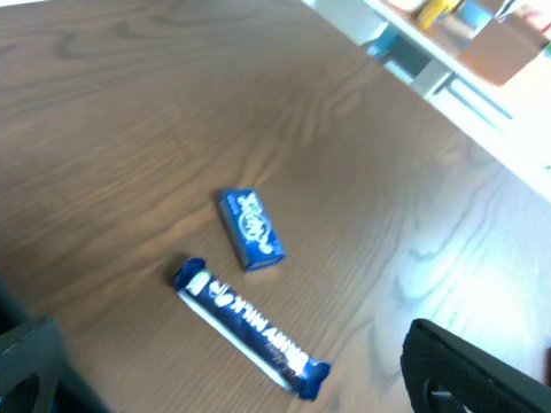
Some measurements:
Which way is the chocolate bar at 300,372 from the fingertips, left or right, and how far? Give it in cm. 5.4cm to the right
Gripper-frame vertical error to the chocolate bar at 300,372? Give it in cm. 16.8cm down
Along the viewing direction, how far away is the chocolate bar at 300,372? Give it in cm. 28.7cm
